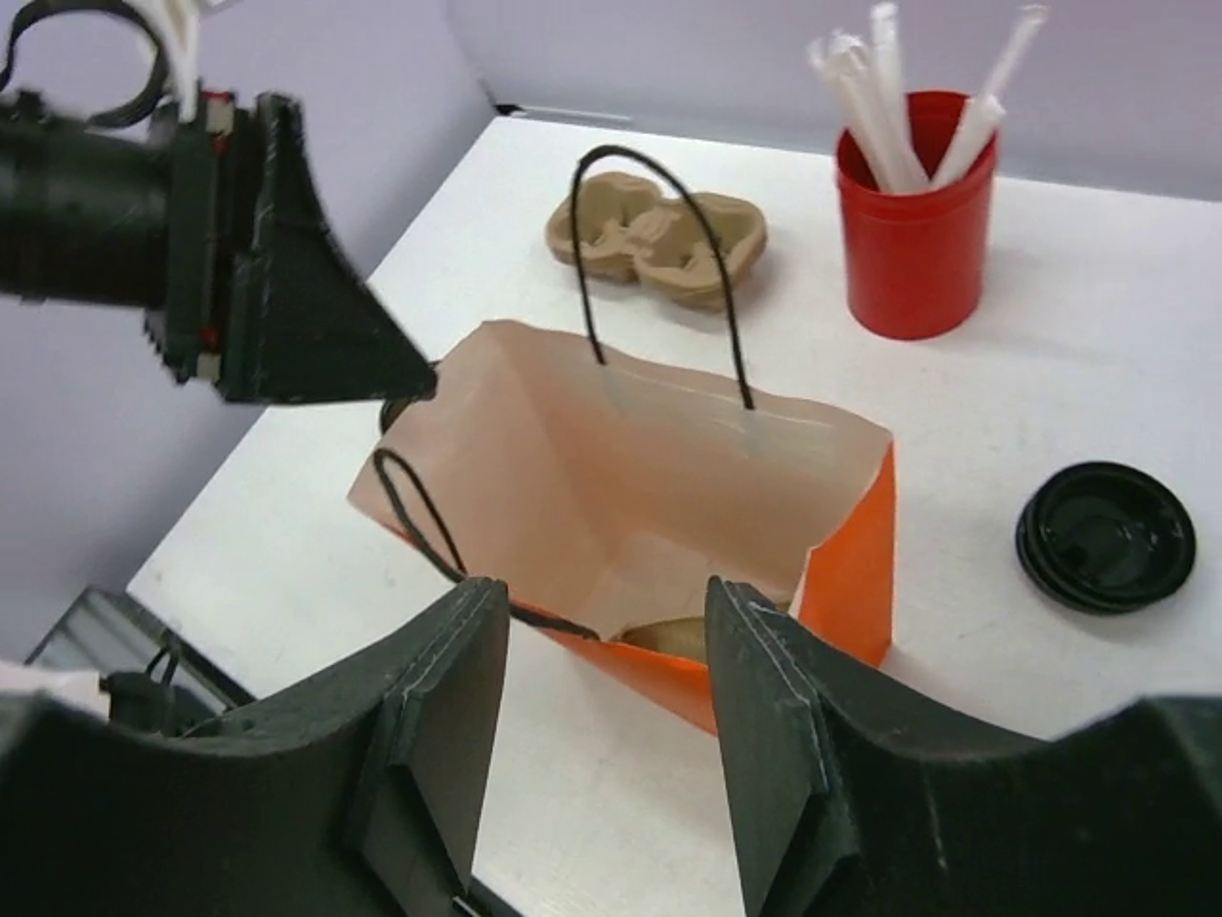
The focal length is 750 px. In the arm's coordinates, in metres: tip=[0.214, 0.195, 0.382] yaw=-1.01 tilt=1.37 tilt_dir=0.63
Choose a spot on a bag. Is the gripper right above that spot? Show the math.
Bag: at (604, 478)
Going straight down, the gripper lands at: (792, 762)
Gap right in the picture: about -0.085 m
Gap up in the picture: about 0.154 m
Picture right, in the arm's axes = (cos(yaw), sin(yaw)) = (cos(-1.01), sin(-1.01)) = (0.532, -0.847)
Picture up, in the arm's axes = (-sin(yaw), cos(yaw)) = (0.847, 0.532)
Move = gap right * picture right + gap up * picture up = -0.085 * (0.532, -0.847) + 0.154 * (0.847, 0.532) = (0.085, 0.154) m
Goal = tip + move = (0.214, 0.195) + (0.085, 0.154) = (0.299, 0.349) m
Length of the move = sqrt(0.085^2 + 0.154^2) = 0.176 m
Lined up (within 0.02 m)? 0.176 >= 0.02, so no
